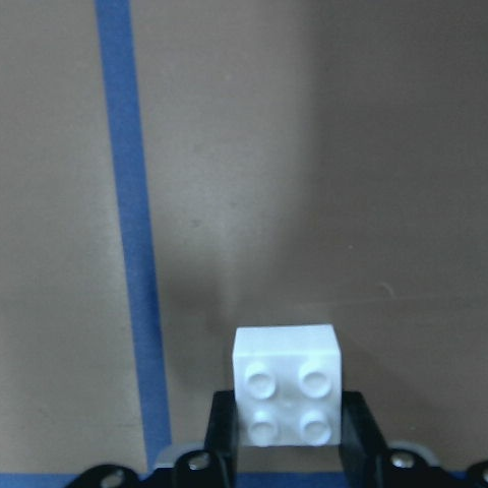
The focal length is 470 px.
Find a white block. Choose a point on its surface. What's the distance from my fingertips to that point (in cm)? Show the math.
Where the fingertips would meet: pixel (292, 415), depth ≈ 16.0 cm
White block: pixel (286, 366), depth ≈ 14.3 cm
Forward = object depth − fingertip depth = 14.3 − 16.0 = -1.7 cm
Right of the fingertips ≈ -0.3 cm
Down from the fingertips ≈ -2.1 cm
Straight-line distance = √(forward² + right² + down²) = √((-1.7)² + (-0.3)² + (-2.1)²) = 2.7 cm
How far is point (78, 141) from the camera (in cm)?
14.8
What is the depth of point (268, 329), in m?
0.16
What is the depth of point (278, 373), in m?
0.14
